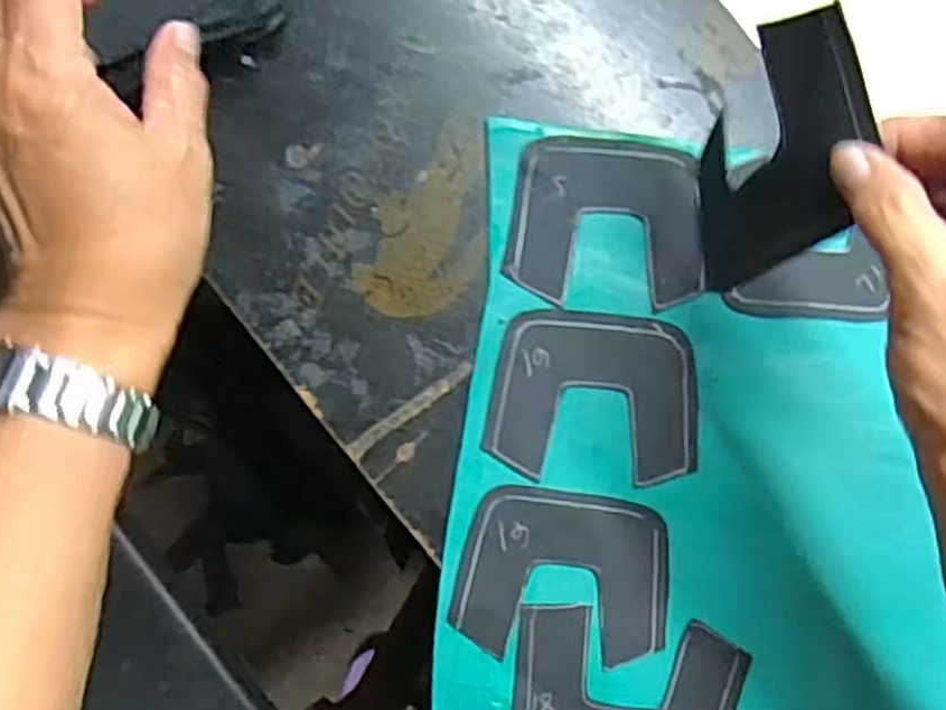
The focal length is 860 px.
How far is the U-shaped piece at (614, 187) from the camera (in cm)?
41.2
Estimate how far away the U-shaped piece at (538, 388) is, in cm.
40.6
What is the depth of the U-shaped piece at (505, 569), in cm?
40.2
